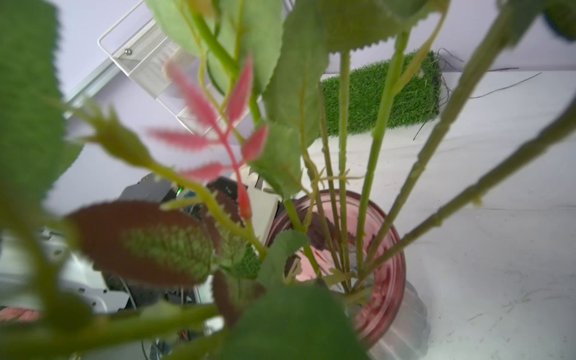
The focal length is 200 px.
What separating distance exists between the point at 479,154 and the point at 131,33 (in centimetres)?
73.9

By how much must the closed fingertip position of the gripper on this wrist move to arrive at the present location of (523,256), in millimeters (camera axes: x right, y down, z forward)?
(277, 35, 138)

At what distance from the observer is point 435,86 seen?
15.27 inches

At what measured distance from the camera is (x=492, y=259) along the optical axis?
0.245m

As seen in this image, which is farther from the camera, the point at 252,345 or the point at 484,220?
the point at 484,220

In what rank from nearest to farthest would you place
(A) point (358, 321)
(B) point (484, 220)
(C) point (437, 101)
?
(A) point (358, 321) < (B) point (484, 220) < (C) point (437, 101)

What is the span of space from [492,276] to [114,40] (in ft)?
2.576

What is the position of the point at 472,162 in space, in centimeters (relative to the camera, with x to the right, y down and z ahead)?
(29.8, -2.2, 31.8)

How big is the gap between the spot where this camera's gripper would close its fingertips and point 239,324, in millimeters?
63

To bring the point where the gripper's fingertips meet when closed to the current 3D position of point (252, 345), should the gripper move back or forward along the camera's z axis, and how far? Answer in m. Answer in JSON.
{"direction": "back", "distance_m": 0.061}

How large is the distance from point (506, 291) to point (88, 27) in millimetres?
832

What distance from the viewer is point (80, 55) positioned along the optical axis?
0.452m

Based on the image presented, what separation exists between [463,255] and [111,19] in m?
0.780

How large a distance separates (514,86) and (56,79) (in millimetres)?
563

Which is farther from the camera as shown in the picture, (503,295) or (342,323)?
(503,295)

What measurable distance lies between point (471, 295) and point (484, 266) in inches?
1.47

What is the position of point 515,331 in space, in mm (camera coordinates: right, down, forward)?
(238, 148, 207)

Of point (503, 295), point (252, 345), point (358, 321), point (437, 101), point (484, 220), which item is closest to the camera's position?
point (252, 345)

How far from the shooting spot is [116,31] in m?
0.460

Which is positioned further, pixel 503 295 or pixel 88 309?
pixel 503 295

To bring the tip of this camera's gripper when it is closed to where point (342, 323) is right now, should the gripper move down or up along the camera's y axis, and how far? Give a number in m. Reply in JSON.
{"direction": "up", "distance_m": 0.024}

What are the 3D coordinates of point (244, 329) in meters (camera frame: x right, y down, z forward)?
(-0.007, 0.026, 0.036)

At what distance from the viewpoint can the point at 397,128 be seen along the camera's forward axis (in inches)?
17.03

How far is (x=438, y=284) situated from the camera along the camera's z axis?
0.258m

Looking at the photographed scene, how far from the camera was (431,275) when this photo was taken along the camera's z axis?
26.7 centimetres

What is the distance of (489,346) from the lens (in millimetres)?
210

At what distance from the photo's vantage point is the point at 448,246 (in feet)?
0.902
